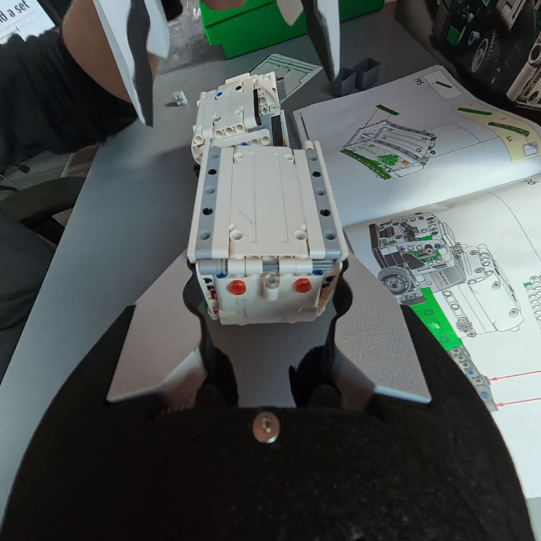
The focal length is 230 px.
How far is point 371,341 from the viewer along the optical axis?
0.241 feet

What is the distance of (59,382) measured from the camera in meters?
0.219

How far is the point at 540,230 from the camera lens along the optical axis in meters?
0.161

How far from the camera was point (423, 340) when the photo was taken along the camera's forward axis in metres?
0.074

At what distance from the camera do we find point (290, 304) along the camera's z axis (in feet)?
0.430

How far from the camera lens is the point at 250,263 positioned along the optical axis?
0.107 metres

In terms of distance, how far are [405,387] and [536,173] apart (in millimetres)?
246

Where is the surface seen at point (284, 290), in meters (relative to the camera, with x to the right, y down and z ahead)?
(0.008, 0.010, 0.120)

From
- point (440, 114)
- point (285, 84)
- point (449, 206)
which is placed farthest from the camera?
point (285, 84)

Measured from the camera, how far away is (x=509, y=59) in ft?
0.663

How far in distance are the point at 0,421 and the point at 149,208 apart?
25.9cm

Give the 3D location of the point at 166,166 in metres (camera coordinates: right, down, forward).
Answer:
(-0.148, -0.148, 0.324)

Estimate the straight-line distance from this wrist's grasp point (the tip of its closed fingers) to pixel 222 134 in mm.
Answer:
92

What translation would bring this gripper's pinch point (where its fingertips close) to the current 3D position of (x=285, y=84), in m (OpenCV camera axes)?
(0.022, -0.260, 0.185)

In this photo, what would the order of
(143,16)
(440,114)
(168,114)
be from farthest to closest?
(168,114) → (440,114) → (143,16)

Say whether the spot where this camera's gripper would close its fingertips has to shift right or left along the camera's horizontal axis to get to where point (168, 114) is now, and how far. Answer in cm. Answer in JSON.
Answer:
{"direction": "left", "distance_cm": 17.1}

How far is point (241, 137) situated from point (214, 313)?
0.417ft

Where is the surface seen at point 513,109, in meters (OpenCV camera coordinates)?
(0.224, -0.149, 0.209)

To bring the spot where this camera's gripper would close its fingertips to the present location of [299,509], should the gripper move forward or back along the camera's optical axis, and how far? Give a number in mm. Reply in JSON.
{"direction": "back", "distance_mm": 113}

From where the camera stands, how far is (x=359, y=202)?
0.210 metres

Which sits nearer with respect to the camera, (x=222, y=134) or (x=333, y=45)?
(x=333, y=45)

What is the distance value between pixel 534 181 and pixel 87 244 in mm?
458

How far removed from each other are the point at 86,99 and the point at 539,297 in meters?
0.522

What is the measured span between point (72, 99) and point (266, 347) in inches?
16.35

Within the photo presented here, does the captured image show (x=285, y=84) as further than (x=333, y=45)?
Yes

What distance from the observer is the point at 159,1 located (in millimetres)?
141

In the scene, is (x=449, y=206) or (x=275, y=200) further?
(x=449, y=206)
